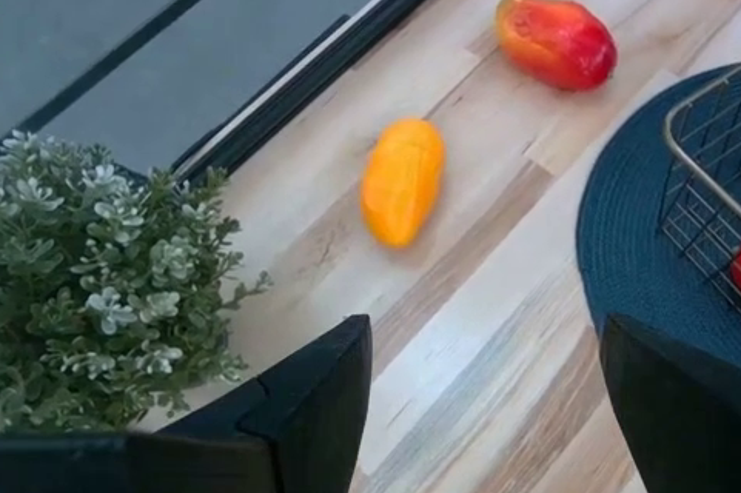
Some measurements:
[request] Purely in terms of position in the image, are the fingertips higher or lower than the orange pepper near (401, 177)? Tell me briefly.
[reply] In the image, the fingertips appear lower than the orange pepper near (401, 177).
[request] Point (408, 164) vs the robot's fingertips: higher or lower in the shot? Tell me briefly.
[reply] In the shot, point (408, 164) appears higher than the robot's fingertips.
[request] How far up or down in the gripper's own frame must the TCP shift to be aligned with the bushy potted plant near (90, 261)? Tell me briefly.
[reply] The gripper should go 0.028 m down.
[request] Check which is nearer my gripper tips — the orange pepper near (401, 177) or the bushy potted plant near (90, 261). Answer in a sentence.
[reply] From the fingertips, the nearer of the orange pepper near (401, 177) and the bushy potted plant near (90, 261) is the bushy potted plant.
